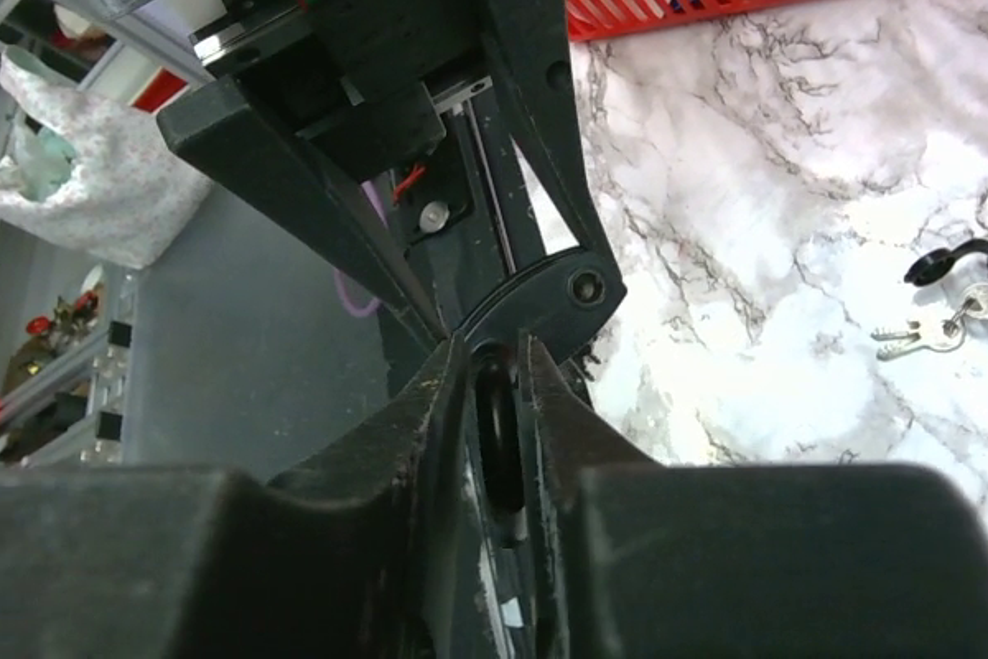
In the gripper's forward direction, the gap from the tips to the key at (941, 336) measures 9.5 cm.
The lateral offset of the key at (941, 336) from the gripper fingertips is 21.5 cm to the right.
